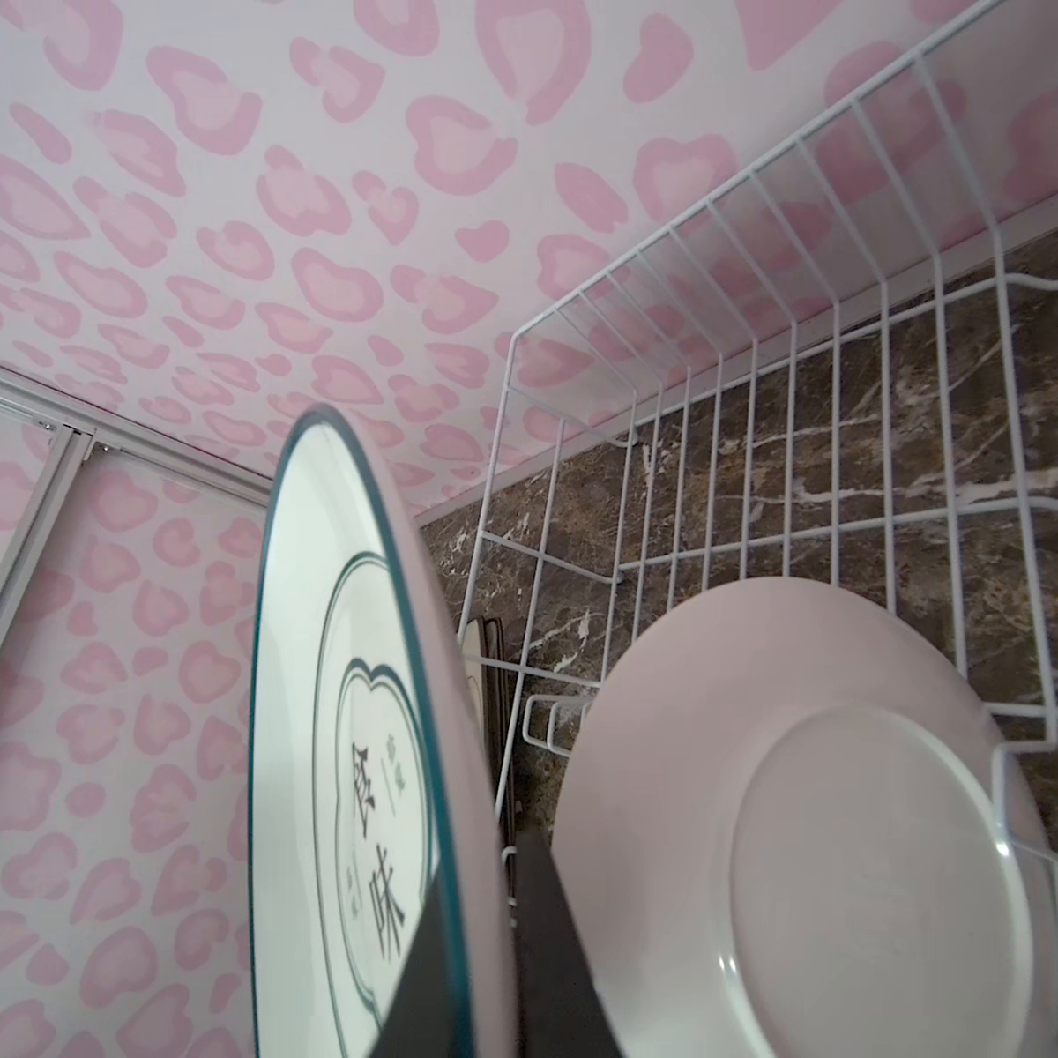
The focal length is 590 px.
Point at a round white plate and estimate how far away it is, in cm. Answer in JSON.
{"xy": [808, 909], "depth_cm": 18.3}
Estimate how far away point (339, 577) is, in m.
0.155
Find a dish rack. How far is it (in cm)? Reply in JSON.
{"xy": [737, 302], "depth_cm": 41.0}
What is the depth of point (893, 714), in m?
0.202
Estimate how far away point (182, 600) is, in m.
0.748
